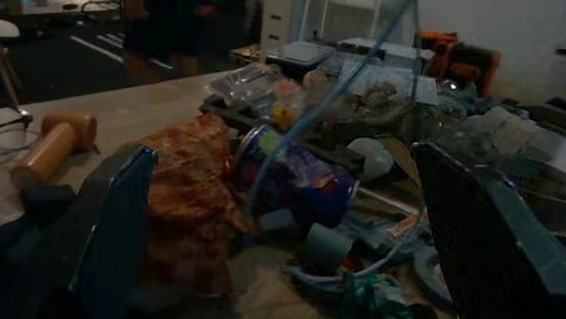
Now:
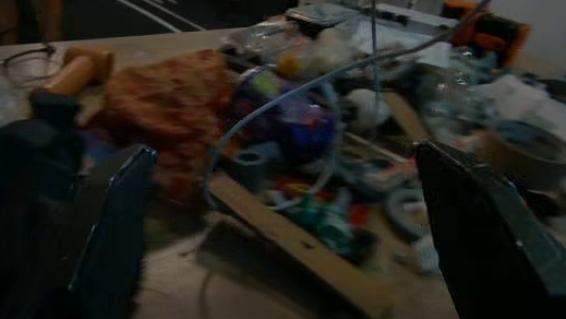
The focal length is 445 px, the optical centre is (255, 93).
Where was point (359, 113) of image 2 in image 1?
[364, 164]
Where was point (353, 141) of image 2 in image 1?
[363, 194]
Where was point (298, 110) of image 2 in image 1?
[307, 170]
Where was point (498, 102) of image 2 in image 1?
[493, 136]
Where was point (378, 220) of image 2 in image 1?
[411, 286]
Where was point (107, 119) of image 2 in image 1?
hidden
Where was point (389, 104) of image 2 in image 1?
[391, 151]
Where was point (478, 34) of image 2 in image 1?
[453, 64]
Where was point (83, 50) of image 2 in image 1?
[63, 117]
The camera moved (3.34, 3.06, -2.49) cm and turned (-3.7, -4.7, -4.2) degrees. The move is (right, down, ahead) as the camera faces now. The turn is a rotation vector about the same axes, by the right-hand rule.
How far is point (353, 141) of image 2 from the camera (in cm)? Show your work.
Same point in image 1: (363, 194)
Lens distortion: small
Corrected for the turn = (363, 194) rotated by (3.7, 4.7, 4.2) degrees = (394, 175)
Shift in x = 394 - 353 = 41 px
Pixels from centre = 394 - 255 = 139 px
Depth = (focal length * move right - pixels from centre * move ahead) / shift = (445 * 3.34 - 139 * (-2.49)) / 41 = (1486.3 - (-346.11)) / 41 = 1832.41 / 41 = 44.7 cm
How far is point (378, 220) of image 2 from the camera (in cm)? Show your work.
Same point in image 1: (411, 286)
Lens distortion: small
Corrected for the turn = (411, 286) rotated by (3.7, 4.7, 4.2) degrees = (435, 270)
Shift in x = 435 - 378 = 57 px
Pixels from centre = 435 - 255 = 180 px
Depth = (focal length * move right - pixels from centre * move ahead) / shift = (445 * 3.34 - 180 * (-2.49)) / 57 = (1486.3 - (-448.2)) / 57 = 1934.5 / 57 = 33.9 cm
